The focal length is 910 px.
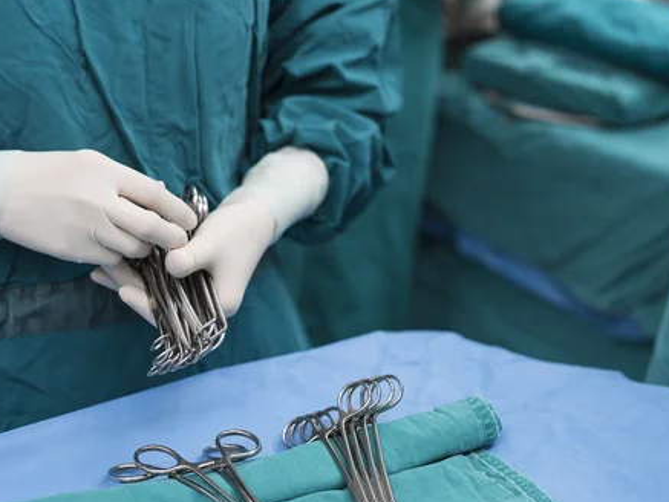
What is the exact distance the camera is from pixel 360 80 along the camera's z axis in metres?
1.02

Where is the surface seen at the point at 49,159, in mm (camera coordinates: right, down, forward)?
(-249, -80, 787)

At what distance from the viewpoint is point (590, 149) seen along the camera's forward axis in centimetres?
161

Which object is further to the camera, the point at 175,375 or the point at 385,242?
the point at 385,242

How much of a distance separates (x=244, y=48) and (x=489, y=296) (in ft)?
3.70

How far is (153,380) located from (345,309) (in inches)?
33.7

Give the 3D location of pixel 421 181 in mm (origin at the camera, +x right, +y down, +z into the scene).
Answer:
(165, -132, 1726)

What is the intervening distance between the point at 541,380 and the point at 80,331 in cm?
46

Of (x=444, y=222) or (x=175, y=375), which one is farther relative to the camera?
(x=444, y=222)

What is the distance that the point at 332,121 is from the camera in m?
1.01

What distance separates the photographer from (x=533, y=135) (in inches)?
66.5

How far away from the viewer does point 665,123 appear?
1.72 metres

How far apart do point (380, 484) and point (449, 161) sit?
1.24 meters

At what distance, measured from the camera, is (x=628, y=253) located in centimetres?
159

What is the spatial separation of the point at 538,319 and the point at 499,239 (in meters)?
0.18

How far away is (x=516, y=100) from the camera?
1.77 meters

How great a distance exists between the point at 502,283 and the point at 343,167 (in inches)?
37.5

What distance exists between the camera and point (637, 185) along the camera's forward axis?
5.09ft

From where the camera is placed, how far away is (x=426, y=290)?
2.07m

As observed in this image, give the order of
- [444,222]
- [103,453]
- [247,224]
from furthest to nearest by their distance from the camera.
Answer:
[444,222] → [247,224] → [103,453]

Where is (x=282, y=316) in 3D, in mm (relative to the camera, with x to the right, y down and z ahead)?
(-60, 75, 1045)

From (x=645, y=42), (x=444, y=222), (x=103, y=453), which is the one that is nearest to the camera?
(x=103, y=453)

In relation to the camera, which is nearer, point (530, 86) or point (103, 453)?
point (103, 453)
